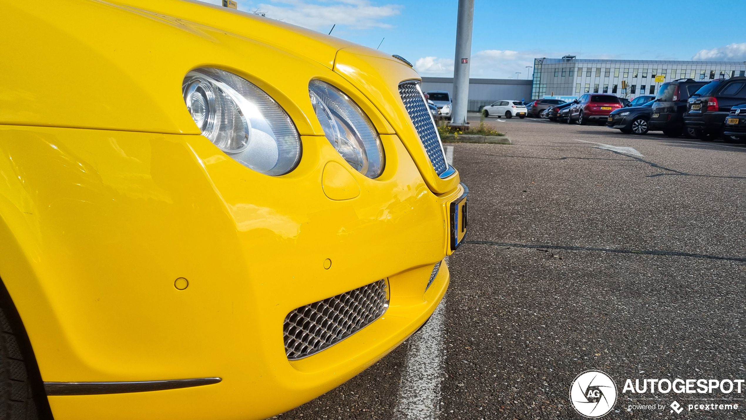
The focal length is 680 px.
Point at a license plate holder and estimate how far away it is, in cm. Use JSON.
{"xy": [459, 218], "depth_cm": 169.9}
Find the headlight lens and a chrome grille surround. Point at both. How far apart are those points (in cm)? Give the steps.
Headlight lens: pixel (242, 120), depth ≈ 126.1 cm
Chrome grille surround: pixel (333, 319), depth ≈ 135.0 cm
Gap in the image plane ≈ 41.4 cm
Depth gap = 135.0 - 126.1 = 8.9 cm
Straight-line distance = sqrt(gap in the image plane^2 + depth gap^2) = sqrt(41.4^2 + 8.9^2) = 42.3 cm
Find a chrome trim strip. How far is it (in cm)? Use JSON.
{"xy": [123, 386], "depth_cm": 116.8}
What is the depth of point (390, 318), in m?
1.480
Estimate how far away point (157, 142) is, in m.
1.124
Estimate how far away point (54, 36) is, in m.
1.118
